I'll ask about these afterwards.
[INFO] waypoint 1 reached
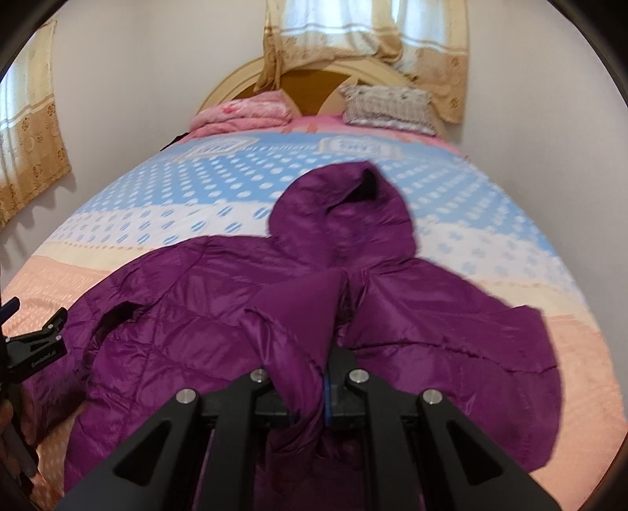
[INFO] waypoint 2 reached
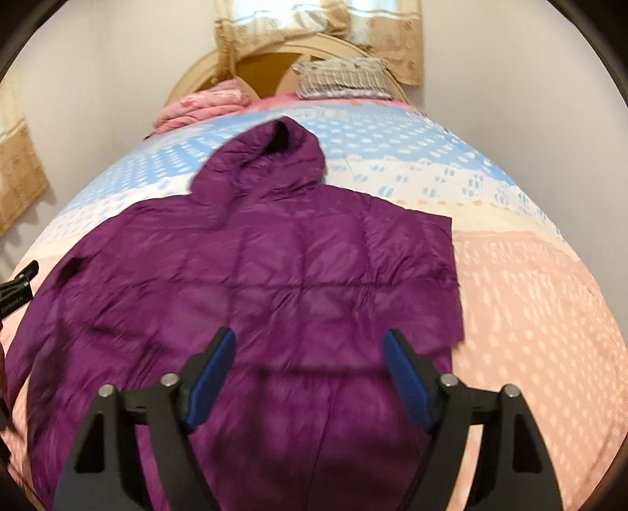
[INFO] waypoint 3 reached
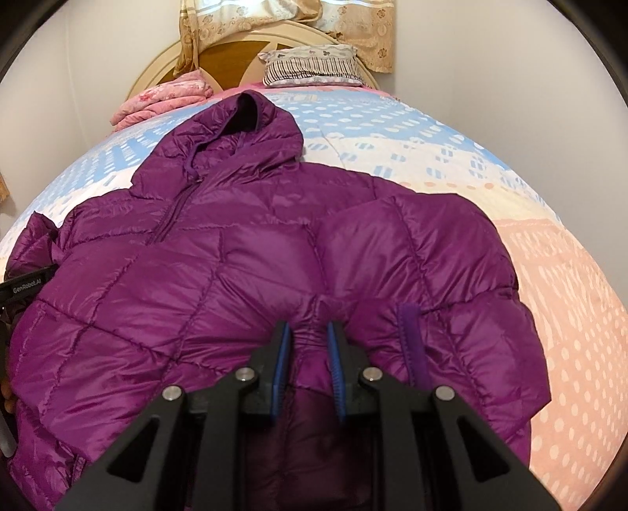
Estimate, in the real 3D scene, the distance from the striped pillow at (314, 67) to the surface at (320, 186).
Straight line: 130.1 centimetres.
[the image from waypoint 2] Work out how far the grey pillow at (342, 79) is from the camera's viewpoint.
Maybe 107.3 centimetres.
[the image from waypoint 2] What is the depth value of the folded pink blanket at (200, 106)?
Looks like 102.1 centimetres.
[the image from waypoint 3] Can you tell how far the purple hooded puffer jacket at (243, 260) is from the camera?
Looks like 13.3 centimetres.
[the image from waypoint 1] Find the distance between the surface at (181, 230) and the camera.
It's 38.9 centimetres away.
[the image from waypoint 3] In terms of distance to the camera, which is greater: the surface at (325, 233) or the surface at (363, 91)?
The surface at (363, 91), I'd say.
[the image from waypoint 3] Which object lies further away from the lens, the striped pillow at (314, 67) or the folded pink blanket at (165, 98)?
The striped pillow is deeper.
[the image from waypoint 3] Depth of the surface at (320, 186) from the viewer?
Close to 19.2 centimetres.
